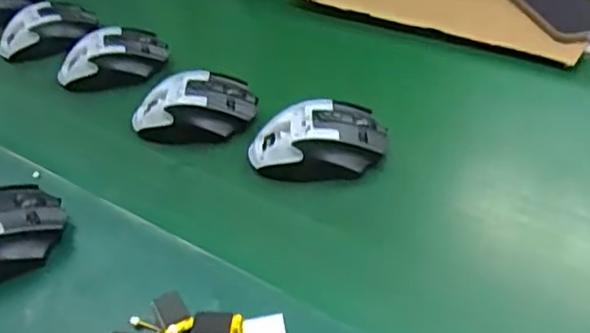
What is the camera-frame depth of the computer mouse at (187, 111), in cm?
57.7
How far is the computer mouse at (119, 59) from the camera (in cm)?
66.2
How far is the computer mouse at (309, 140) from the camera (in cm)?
52.2
